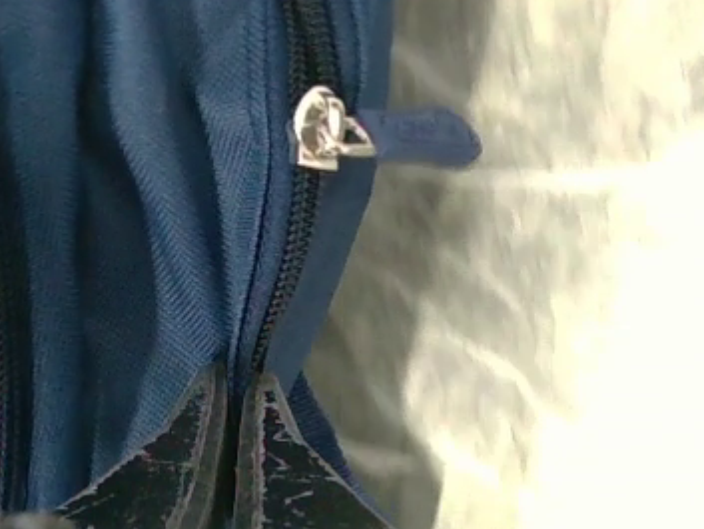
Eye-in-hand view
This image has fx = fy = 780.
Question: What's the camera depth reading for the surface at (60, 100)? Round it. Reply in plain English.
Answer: The z-distance from the camera to the surface at (60, 100) is 13 cm.

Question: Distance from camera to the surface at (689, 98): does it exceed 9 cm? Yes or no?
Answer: Yes.

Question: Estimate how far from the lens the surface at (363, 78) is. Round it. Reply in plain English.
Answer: The scene depth at the surface at (363, 78) is 15 cm.

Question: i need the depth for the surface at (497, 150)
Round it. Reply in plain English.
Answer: The surface at (497, 150) lies at roughly 20 cm from the camera.

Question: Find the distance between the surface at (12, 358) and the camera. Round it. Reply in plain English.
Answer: In this image, the depth of the surface at (12, 358) is roughly 13 cm.

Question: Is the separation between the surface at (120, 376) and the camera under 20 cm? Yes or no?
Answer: Yes.

